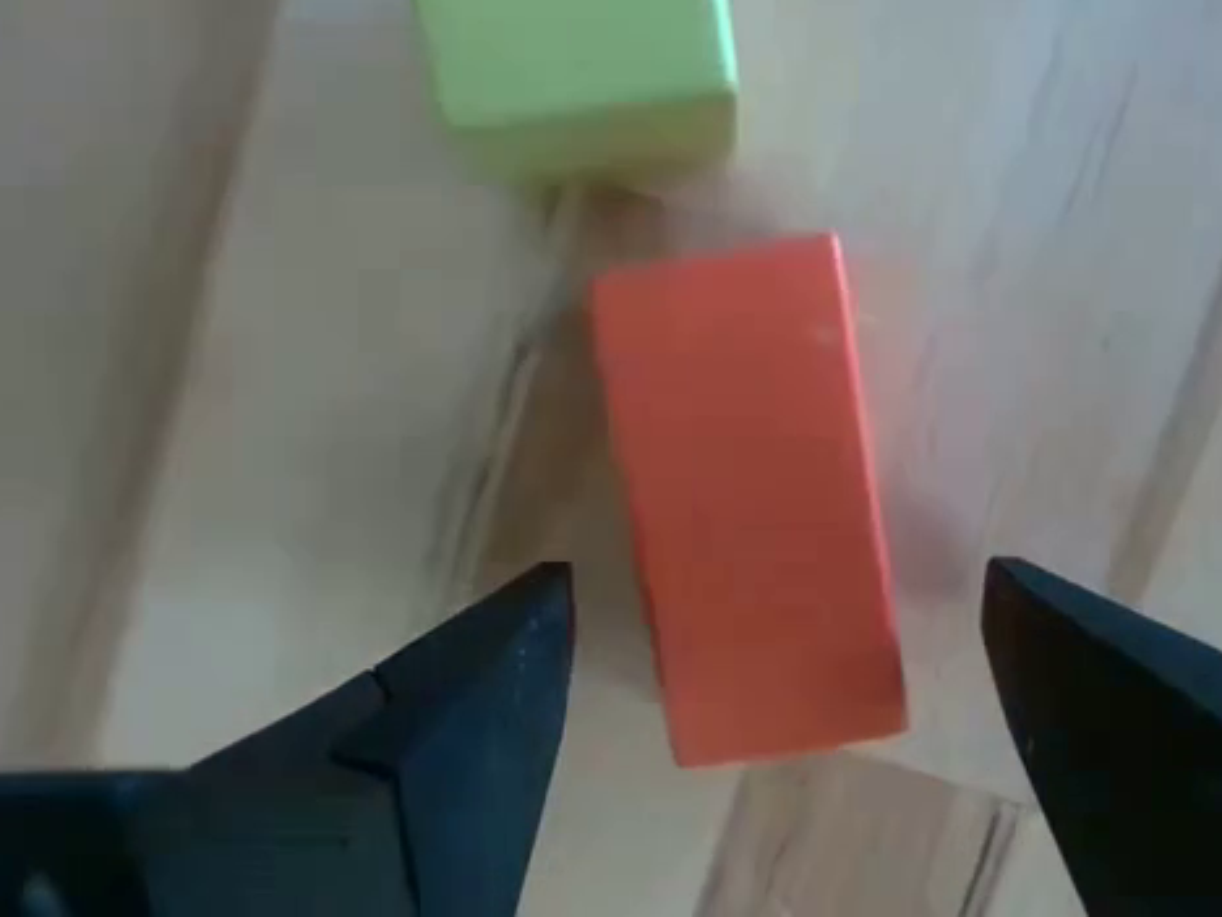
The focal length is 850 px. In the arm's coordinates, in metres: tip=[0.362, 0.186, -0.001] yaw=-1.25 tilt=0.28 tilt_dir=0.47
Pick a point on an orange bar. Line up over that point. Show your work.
Orange bar: pixel (745, 495)
Where the gripper would land: (791, 591)
Gap right in the picture ≈ -0.006 m
Gap up in the picture ≈ 0.014 m
Picture right, in the arm's axes = (cos(yaw), sin(yaw)) = (cos(-1.25), sin(-1.25)) = (0.315, -0.949)
Picture up, in the arm's axes = (-sin(yaw), cos(yaw)) = (0.949, 0.315)
Move = gap right · picture right + gap up · picture up = -0.006 · (0.315, -0.949) + 0.014 · (0.949, 0.315) = (0.011, 0.010) m
Goal = tip + move = (0.362, 0.186) + (0.011, 0.010) = (0.373, 0.196) m
Distance to move = √(0.011² + 0.010²) = 0.015 m
Lined up before the move (within 0.02 m)? 0.015 < 0.02, so yes
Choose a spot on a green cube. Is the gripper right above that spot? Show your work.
Green cube: pixel (575, 71)
Where the gripper would land: (791, 591)
Gap right in the picture ≈ -0.023 m
Gap up in the picture ≈ 0.056 m
Picture right, in the arm's axes = (cos(yaw), sin(yaw)) = (cos(-1.25), sin(-1.25)) = (0.315, -0.949)
Picture up, in the arm's axes = (-sin(yaw), cos(yaw)) = (0.949, 0.315)
Move = gap right · picture right + gap up · picture up = -0.023 · (0.315, -0.949) + 0.056 · (0.949, 0.315) = (0.046, 0.039) m
Goal = tip + move = (0.362, 0.186) + (0.046, 0.039) = (0.408, 0.225) m
Distance to move = √(0.046² + 0.039²) = 0.060 m
Lined up (within 0.02 m)? 0.060 ≥ 0.02, so no
